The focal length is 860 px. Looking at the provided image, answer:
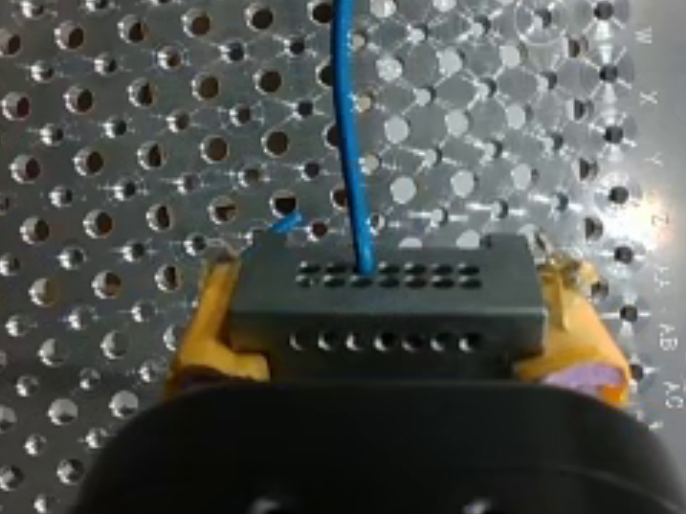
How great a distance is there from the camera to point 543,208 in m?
0.29

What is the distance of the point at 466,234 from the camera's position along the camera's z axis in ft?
0.94

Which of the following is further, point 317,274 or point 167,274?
point 167,274

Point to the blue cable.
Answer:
(348, 101)

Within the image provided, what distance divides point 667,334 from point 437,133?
0.343 feet

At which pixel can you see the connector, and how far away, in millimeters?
(383, 279), 127 millimeters

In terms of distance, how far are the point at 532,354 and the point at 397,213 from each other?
16.8 centimetres

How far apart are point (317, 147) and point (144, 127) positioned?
5.6 centimetres

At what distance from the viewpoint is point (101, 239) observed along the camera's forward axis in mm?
289

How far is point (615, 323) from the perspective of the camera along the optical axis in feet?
0.95

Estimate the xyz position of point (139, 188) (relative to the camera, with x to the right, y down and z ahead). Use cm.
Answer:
(-6.6, -2.3, 28.7)

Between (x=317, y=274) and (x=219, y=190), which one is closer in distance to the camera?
(x=317, y=274)

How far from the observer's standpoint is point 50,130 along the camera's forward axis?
0.28 metres

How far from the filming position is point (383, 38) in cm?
28.0

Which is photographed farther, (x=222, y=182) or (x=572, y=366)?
(x=222, y=182)

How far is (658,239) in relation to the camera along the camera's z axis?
0.29 meters

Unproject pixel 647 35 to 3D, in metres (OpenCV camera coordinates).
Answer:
(0.100, -0.073, 0.280)

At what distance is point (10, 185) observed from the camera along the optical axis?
11.31 inches

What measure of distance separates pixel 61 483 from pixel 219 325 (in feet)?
0.65
